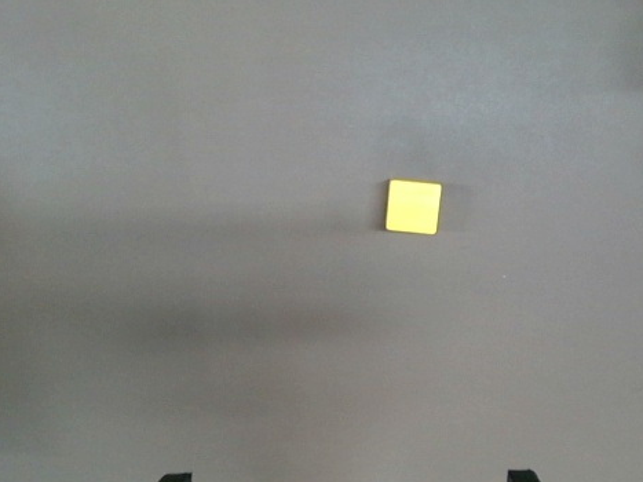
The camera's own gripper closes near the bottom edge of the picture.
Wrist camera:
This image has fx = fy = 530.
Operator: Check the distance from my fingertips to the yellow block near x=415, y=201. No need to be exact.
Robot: 39 centimeters
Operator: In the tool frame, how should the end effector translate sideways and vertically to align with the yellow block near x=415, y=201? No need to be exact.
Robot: right: 4 centimeters; up: 10 centimeters
